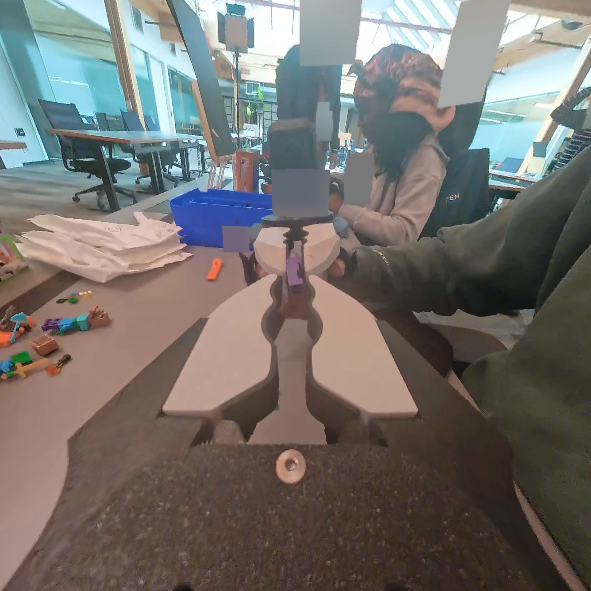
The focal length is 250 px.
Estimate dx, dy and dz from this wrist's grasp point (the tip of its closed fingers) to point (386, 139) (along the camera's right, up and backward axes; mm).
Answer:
(280, 468, -617)

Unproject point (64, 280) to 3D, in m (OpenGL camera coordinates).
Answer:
(-0.379, 0.024, -0.407)

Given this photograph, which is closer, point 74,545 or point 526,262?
point 74,545

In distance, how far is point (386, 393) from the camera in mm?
68

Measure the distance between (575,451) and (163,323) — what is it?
44.0 cm

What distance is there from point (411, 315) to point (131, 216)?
796 mm

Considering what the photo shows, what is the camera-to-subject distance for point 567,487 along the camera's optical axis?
191 millimetres

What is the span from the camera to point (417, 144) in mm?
765

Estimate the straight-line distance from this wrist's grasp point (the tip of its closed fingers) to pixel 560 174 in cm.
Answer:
33.9

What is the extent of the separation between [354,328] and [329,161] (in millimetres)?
1235

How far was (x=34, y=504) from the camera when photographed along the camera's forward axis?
6.90 inches

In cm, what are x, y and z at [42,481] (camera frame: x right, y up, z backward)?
(-19.1, -14.0, -18.6)

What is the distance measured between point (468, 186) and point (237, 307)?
1019 mm

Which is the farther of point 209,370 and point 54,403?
point 54,403

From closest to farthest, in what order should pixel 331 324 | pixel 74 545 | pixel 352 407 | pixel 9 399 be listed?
pixel 74 545, pixel 352 407, pixel 331 324, pixel 9 399

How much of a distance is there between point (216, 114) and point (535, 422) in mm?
1180

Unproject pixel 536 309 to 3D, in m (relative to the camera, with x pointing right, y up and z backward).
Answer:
(0.294, -0.017, -0.301)

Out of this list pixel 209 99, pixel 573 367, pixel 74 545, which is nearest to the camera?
pixel 74 545

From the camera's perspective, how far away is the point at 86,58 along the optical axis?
4364 mm

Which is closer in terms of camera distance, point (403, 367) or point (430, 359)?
point (403, 367)

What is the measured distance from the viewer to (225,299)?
0.41 m

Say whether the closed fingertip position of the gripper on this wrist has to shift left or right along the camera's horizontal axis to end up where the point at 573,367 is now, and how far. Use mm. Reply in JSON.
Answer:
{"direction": "right", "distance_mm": 241}

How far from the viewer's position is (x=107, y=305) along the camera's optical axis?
0.37 meters

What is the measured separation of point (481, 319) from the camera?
1.76 meters

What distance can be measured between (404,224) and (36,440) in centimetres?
85.1

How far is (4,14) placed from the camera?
371.5cm

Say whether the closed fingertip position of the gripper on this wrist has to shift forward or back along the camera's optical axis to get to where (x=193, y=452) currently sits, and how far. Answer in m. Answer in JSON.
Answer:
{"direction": "back", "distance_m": 0.093}
